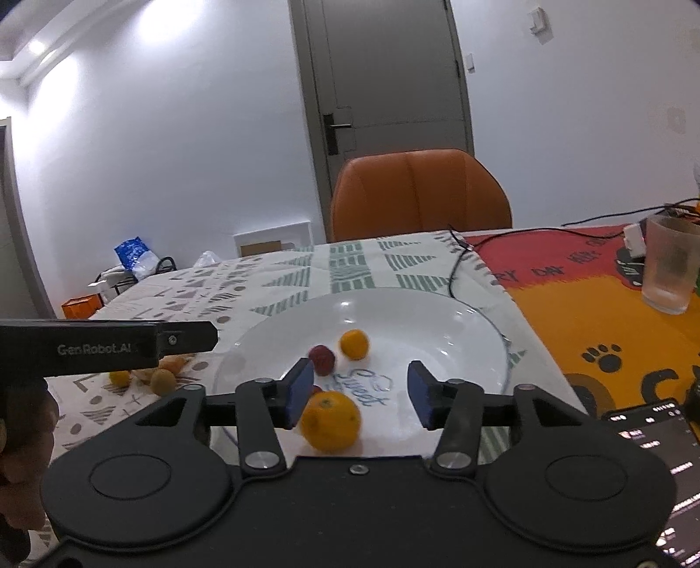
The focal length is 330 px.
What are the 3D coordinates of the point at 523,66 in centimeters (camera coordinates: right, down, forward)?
(60.5, -81.8, 88.3)

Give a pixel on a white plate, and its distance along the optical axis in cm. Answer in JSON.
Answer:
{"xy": [460, 332], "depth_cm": 24.4}

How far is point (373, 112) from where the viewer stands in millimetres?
1538

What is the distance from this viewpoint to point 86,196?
1.62 m

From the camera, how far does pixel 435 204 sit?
0.83 m

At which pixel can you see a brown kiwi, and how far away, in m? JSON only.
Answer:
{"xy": [163, 380], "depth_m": 0.247}

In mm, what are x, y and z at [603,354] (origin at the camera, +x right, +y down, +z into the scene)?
(215, 58, 224)

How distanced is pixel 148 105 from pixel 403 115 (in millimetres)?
1517

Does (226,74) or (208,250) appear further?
(208,250)

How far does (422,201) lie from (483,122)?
36.80 inches

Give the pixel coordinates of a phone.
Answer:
(656, 441)

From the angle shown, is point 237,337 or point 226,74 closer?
point 237,337

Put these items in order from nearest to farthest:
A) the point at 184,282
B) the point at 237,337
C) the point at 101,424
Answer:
the point at 101,424 < the point at 237,337 < the point at 184,282

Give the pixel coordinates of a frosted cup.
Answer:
(669, 266)

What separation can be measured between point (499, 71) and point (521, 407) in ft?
4.86

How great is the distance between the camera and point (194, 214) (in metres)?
1.73

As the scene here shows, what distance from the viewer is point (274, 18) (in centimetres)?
129.0

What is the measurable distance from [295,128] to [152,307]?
4.664 ft

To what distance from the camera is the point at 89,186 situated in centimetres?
159.0

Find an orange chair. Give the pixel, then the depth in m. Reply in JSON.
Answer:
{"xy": [420, 192], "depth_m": 0.837}

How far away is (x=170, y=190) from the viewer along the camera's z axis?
1661 millimetres

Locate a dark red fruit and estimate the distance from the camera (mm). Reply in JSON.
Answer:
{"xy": [323, 359], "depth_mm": 245}

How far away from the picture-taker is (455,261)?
440 millimetres
